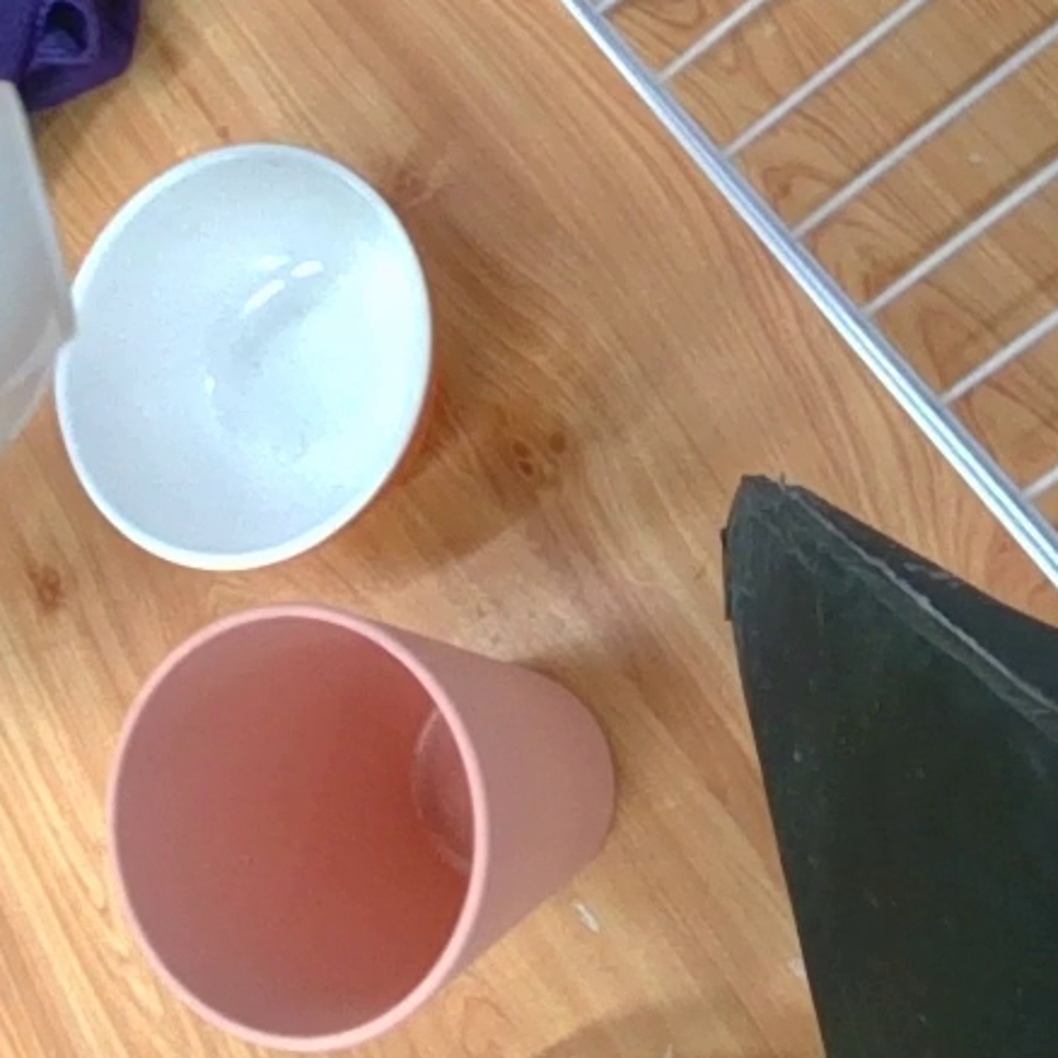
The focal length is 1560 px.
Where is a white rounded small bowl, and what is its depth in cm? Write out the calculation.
Location: (245, 365)
Opposite edges: (201, 569), (290, 148)
Apparent size = sqrt((290 - 201)^2 + (569 - 148)^2) = 430 px
Actual size: about 11.8 cm
Distance from the camera = focal length * actual size / apparent size = 1560 * 11.8 / 430 = 42.8 cm
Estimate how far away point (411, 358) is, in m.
0.402
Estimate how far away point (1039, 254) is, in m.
0.385
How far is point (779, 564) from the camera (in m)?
0.130
